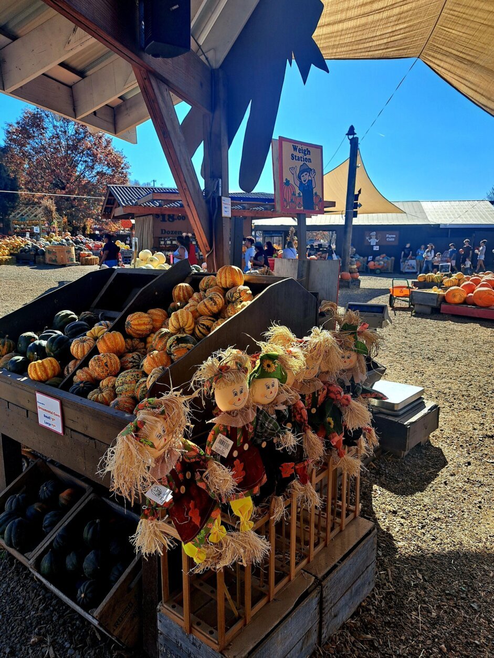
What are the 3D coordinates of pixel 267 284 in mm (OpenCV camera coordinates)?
(147, -321, 2895)

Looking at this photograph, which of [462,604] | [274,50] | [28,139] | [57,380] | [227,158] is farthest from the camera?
[28,139]

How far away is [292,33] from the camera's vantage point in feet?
12.4

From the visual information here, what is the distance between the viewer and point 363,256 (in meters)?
29.5

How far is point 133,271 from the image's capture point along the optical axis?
372 cm

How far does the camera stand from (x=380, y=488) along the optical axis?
129 inches

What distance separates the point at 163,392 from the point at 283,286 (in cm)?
112

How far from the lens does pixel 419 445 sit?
3930mm

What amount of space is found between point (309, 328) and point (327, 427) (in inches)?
38.4

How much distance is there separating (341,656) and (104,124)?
5.94 metres

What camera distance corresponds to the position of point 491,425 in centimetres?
429

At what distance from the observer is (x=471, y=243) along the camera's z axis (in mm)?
27016

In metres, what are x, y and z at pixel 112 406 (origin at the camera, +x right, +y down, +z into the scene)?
(-0.73, 0.42, 2.17)

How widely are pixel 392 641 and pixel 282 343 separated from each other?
1588 millimetres

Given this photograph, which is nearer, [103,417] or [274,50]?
[103,417]

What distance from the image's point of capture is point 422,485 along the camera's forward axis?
3318 mm

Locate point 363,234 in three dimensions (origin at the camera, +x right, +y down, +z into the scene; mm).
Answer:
(8517, -6957, 29688)

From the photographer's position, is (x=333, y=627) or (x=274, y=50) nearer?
(x=333, y=627)

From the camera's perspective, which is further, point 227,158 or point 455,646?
point 227,158

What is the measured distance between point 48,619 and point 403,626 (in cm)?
189

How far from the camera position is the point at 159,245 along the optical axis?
1653 cm

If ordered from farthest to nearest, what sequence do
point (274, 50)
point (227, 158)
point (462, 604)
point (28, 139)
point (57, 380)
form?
1. point (28, 139)
2. point (227, 158)
3. point (274, 50)
4. point (57, 380)
5. point (462, 604)

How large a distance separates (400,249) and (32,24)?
28379 millimetres
